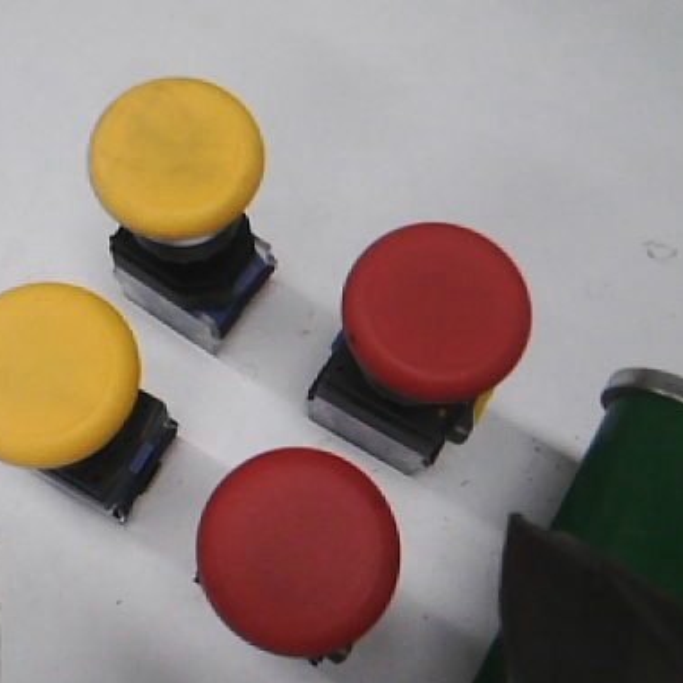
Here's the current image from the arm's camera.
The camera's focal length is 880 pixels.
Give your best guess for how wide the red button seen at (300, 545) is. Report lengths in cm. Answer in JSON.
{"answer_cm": 3.7}
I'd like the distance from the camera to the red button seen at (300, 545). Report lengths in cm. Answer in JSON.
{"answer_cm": 16.2}
